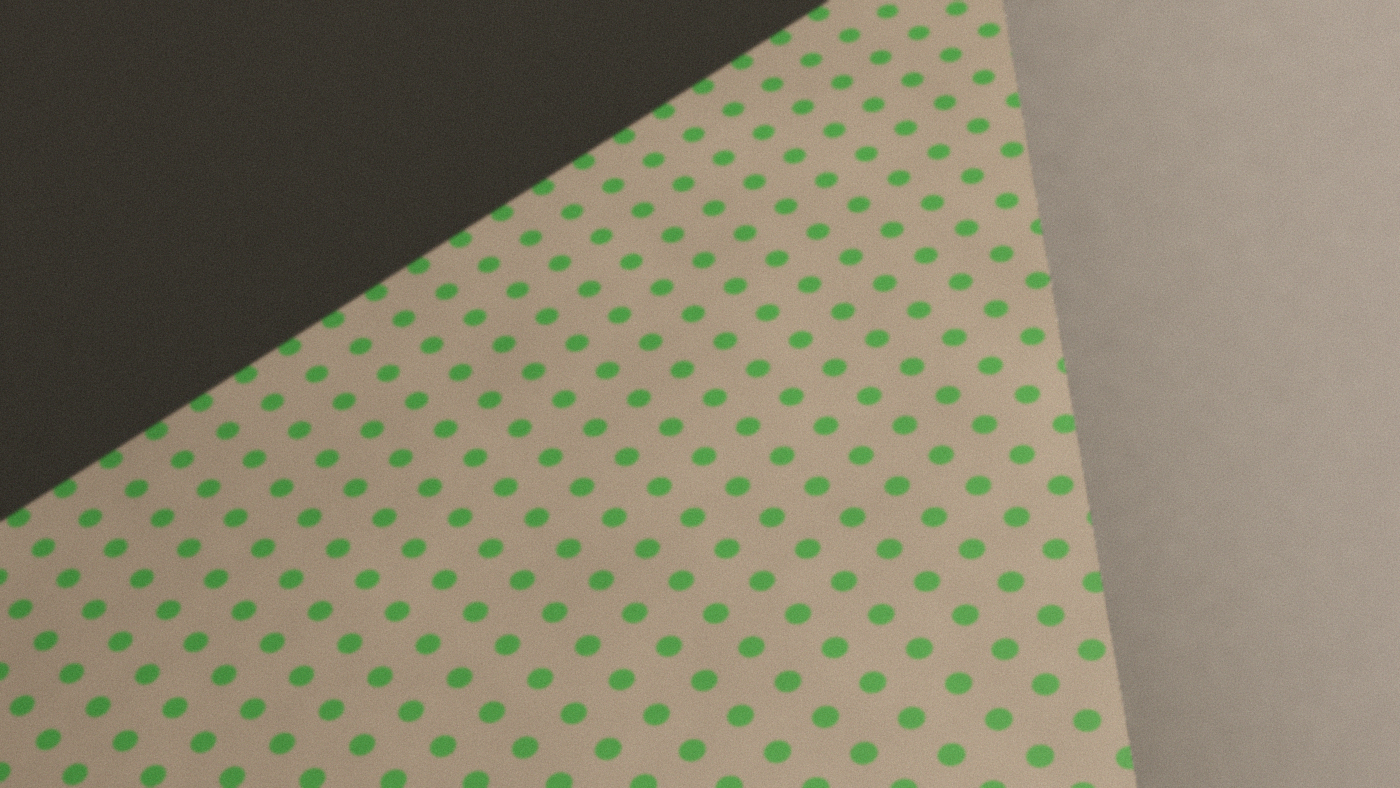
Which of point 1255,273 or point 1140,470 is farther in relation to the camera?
point 1140,470

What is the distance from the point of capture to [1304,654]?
0.282 m

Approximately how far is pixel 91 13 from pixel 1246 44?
73.0cm

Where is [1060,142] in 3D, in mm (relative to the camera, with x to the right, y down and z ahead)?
(32, -22, 257)

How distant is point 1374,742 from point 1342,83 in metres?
0.083

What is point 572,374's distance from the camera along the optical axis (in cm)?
100.8

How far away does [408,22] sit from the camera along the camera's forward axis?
99.9cm

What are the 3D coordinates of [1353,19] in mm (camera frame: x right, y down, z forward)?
(52, -30, 229)

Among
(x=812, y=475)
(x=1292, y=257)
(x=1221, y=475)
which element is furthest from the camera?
(x=812, y=475)

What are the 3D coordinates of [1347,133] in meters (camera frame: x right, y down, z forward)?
(0.053, -0.021, 0.237)

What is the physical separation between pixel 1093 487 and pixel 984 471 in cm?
65.7

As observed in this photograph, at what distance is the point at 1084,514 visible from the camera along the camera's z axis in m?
0.927

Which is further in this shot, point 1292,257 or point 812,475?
point 812,475

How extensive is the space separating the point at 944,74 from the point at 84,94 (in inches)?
12.84

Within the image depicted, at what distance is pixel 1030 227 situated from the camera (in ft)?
3.344

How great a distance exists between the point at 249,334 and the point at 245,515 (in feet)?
0.247

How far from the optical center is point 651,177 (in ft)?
3.512

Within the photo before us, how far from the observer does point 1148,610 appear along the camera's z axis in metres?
0.294

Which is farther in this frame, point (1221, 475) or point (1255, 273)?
point (1221, 475)

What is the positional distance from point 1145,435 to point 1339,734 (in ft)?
0.134

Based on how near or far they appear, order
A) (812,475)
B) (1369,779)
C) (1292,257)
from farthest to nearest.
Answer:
(812,475)
(1369,779)
(1292,257)

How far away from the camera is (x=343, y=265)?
1041mm

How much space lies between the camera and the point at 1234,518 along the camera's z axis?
10.73 inches
